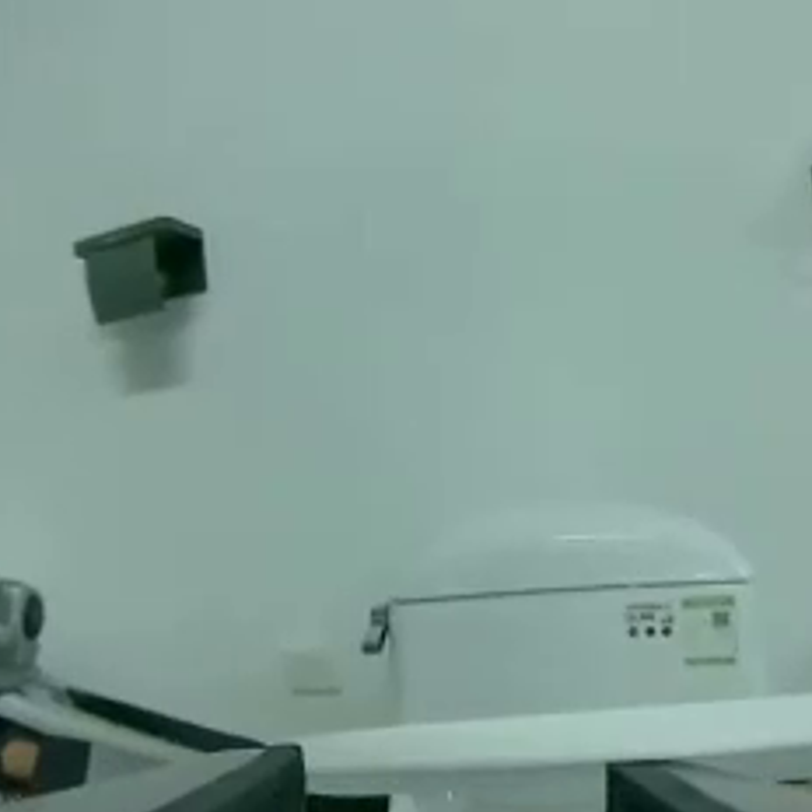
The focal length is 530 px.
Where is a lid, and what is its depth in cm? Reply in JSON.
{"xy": [537, 547], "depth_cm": 50.8}
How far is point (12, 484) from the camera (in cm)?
87.1
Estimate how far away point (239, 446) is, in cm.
81.9
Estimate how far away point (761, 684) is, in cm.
46.1
